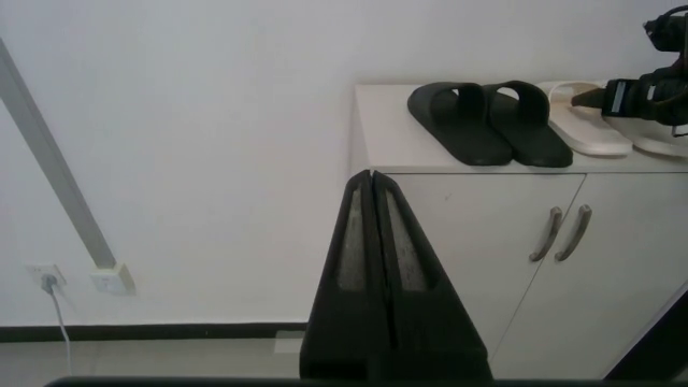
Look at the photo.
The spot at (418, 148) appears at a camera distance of 34.2 centimeters.
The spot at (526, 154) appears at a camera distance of 32.1 centimeters.
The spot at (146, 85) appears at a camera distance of 50.2 centimeters.
